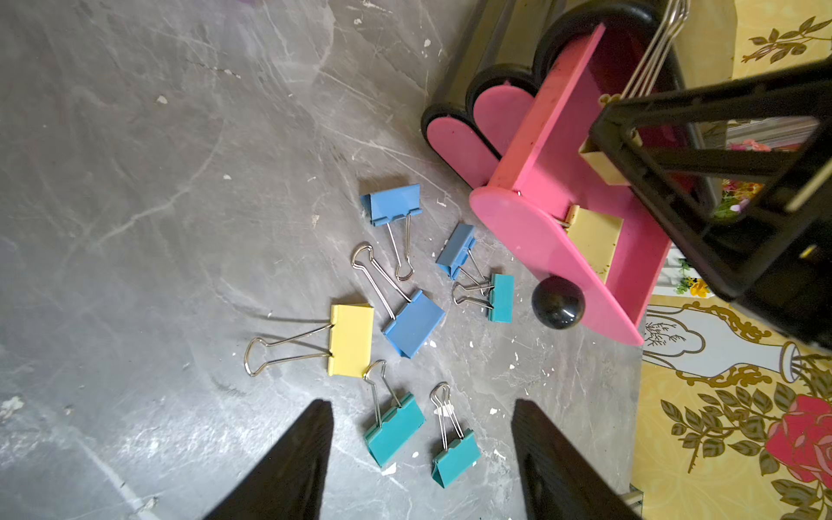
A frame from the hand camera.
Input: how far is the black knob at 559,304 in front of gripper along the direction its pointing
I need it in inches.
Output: 3.1 in
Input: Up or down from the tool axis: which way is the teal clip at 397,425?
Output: down
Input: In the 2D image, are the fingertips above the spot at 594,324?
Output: no
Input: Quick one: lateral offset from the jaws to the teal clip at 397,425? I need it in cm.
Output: left 1.7 cm
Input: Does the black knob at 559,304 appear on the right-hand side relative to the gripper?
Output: yes
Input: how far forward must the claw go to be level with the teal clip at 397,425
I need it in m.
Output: 0.095 m
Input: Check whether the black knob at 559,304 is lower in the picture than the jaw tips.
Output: no
